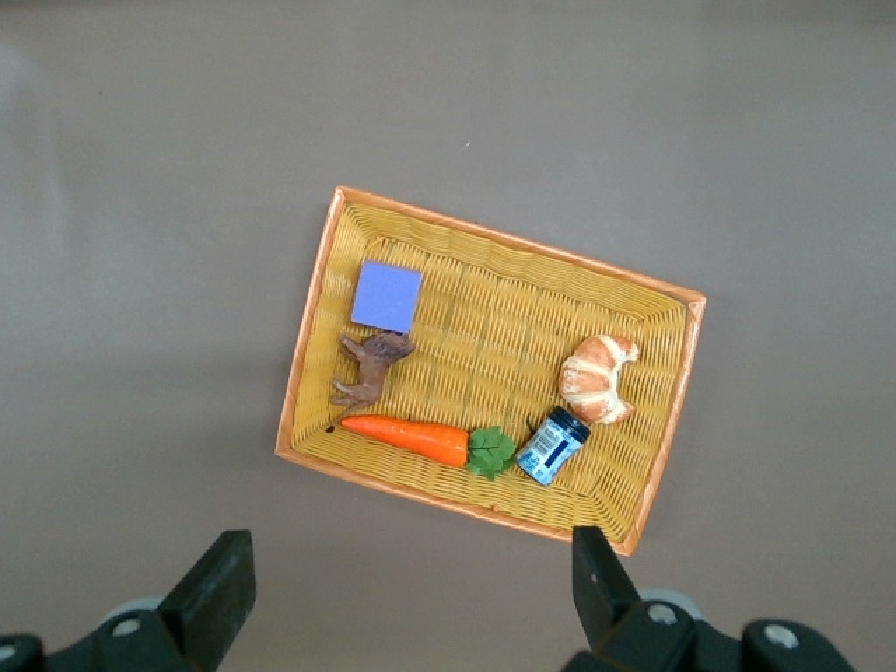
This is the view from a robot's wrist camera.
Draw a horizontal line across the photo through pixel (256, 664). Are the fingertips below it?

No

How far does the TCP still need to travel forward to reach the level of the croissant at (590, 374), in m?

Around 0.394 metres

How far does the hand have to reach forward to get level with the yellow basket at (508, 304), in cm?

Around 43.7 centimetres

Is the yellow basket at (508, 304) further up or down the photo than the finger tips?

Up

